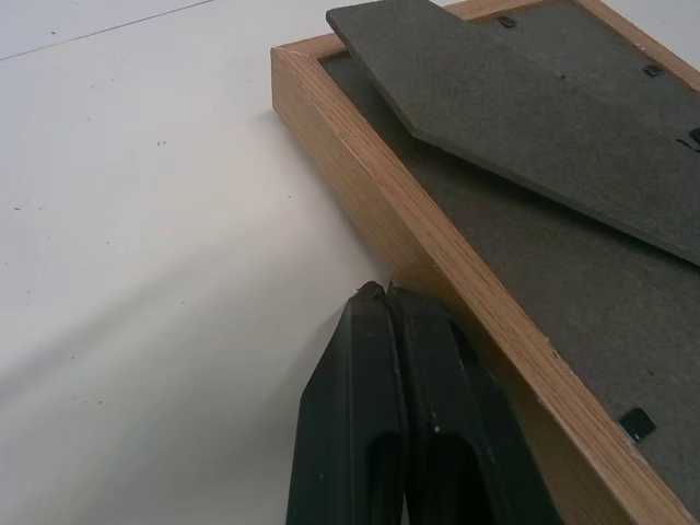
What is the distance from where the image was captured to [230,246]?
0.11 meters

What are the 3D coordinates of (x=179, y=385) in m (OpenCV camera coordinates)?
(-0.037, 0.027, 0.094)

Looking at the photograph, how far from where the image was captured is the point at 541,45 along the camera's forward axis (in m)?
0.15

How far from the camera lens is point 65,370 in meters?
0.09

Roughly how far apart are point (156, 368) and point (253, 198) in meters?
0.05

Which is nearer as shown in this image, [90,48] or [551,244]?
[551,244]

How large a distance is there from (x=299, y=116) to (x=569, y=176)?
70mm

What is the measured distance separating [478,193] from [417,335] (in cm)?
4.7

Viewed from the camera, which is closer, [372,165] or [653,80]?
[372,165]

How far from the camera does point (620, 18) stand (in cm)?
17.1

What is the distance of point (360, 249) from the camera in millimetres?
114

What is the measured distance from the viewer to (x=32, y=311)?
0.319 ft

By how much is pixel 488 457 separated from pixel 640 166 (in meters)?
0.10

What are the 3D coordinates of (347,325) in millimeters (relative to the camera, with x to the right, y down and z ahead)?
(-1, 11, 77)

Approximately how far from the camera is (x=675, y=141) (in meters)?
0.13

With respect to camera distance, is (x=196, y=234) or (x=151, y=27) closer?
(x=196, y=234)

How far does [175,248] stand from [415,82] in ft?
0.24

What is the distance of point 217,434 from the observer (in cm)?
9.0

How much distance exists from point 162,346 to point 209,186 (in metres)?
0.05

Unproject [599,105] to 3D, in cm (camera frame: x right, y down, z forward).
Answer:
(7.2, -4.6, 12.3)

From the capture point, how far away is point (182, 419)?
0.09 metres
